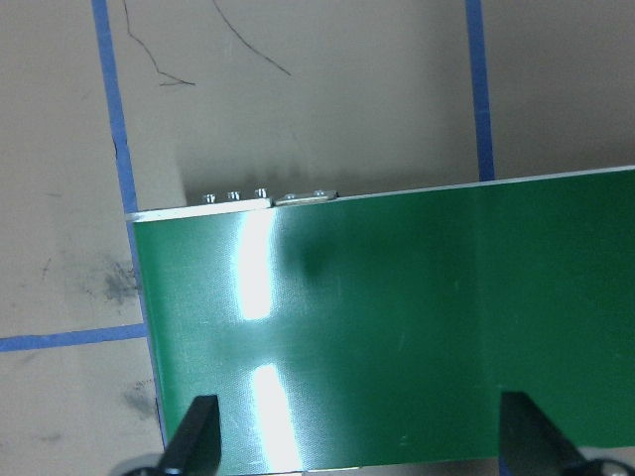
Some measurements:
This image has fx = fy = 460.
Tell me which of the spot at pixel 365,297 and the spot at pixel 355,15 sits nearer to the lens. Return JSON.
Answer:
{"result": "spot at pixel 365,297"}
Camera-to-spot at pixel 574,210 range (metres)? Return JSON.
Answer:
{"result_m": 0.238}
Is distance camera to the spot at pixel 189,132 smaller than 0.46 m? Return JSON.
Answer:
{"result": true}
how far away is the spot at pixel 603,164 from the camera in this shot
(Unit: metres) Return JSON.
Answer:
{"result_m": 0.297}
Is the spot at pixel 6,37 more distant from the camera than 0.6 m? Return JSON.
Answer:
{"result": false}
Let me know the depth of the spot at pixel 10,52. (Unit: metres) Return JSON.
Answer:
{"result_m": 0.306}
